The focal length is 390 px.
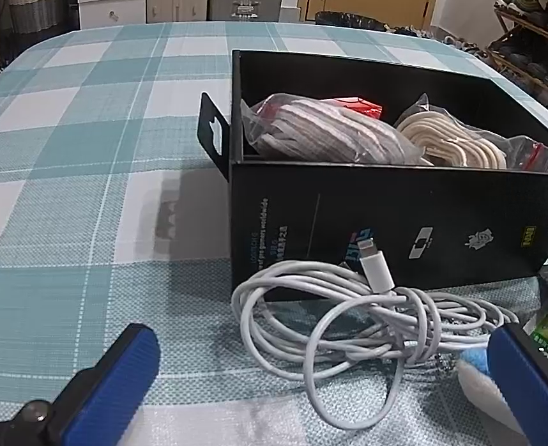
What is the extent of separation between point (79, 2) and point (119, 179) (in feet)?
6.045

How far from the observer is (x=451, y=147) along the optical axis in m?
0.205

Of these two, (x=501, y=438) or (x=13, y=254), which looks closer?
(x=501, y=438)

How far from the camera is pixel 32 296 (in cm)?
15.9

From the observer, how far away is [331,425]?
0.405 ft

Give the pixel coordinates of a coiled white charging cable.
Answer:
(359,324)

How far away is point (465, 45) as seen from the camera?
180.5cm

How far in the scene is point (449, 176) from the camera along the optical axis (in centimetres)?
13.4

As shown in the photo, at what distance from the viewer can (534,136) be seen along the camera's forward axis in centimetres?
19.2

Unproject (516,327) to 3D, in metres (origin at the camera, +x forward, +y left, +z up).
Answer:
(0.093, -0.068, -0.031)

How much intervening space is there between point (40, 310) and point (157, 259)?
6.4cm

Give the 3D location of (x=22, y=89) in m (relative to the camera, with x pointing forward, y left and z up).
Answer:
(0.325, 0.263, 0.131)

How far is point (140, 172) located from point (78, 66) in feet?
0.766

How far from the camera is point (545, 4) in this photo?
1.237 metres

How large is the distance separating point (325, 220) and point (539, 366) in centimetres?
8.9

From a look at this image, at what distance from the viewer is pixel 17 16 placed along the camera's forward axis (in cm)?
144.1

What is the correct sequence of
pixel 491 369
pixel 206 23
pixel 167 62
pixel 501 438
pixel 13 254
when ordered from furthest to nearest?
pixel 206 23
pixel 167 62
pixel 13 254
pixel 501 438
pixel 491 369

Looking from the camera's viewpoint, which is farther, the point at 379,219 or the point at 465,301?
the point at 465,301
